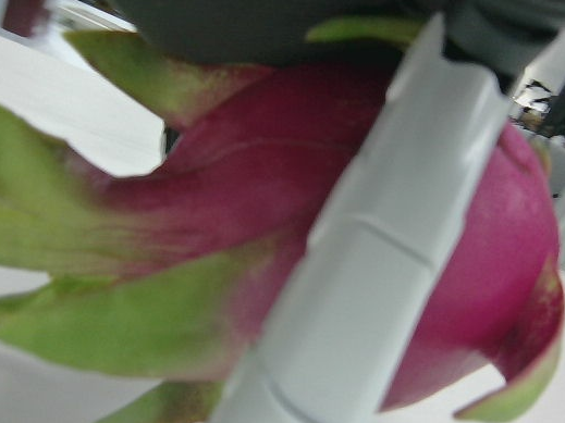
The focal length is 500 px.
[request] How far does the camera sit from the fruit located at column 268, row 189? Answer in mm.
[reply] 89 mm
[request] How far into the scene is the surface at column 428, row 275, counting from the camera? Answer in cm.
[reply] 6.9 cm
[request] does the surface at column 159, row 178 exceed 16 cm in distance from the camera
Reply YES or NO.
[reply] NO
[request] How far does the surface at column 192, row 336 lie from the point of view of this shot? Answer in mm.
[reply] 91 mm
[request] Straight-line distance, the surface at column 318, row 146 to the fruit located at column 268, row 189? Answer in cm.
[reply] 1.2 cm
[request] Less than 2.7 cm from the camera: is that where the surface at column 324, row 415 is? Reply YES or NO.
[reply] NO
